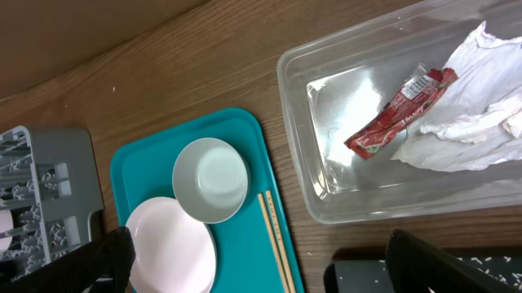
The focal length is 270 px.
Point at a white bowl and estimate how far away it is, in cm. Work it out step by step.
Pixel: (209, 173)
Edges: (181, 151), (238, 208)
Size in the image = sqrt((238 - 181)^2 + (208 - 151)^2) = 81 px
Actual size: about 11.9 cm
Distance from the camera = focal length * actual size / size in the image = 270 * 11.9 / 81 = 39.7 cm
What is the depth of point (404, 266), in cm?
8.3
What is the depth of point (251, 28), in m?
0.407
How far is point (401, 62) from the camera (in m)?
0.332
